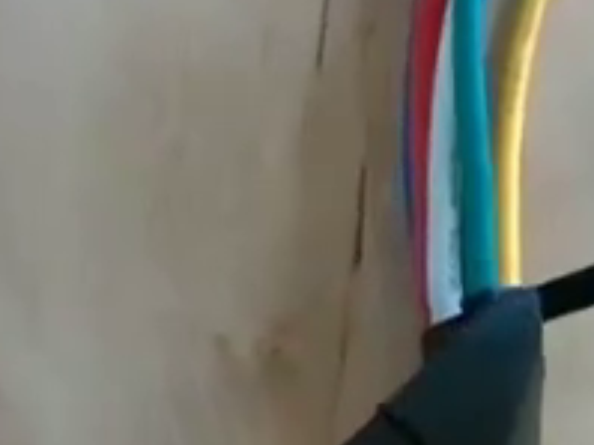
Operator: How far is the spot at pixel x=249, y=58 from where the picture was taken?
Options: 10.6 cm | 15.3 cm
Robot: 15.3 cm
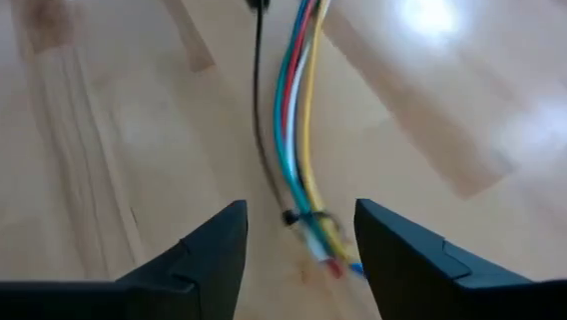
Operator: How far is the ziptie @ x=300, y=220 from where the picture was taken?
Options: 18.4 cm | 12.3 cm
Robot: 18.4 cm
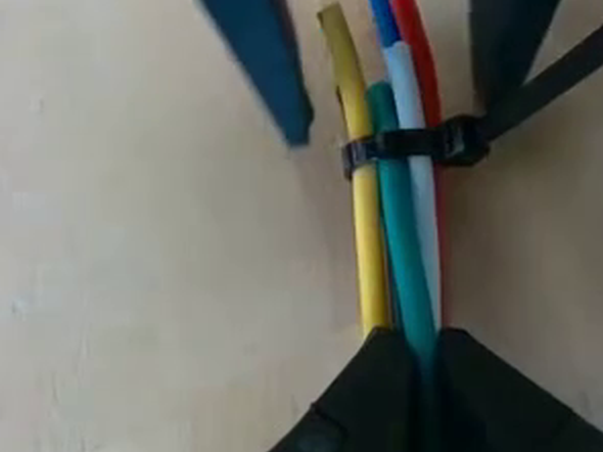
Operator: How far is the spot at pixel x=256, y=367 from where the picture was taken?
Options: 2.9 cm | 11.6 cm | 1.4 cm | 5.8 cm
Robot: 11.6 cm
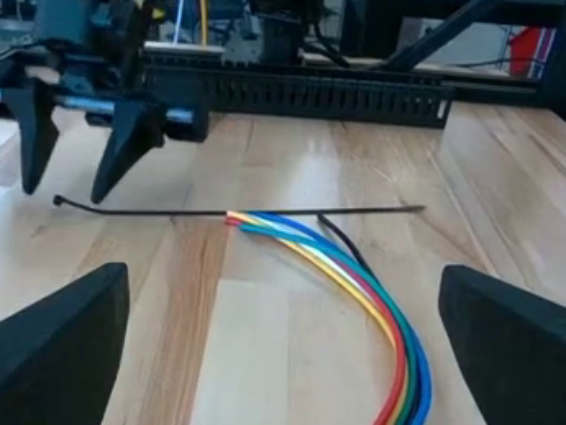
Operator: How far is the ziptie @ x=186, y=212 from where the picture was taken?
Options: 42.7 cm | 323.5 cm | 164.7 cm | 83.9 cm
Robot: 42.7 cm
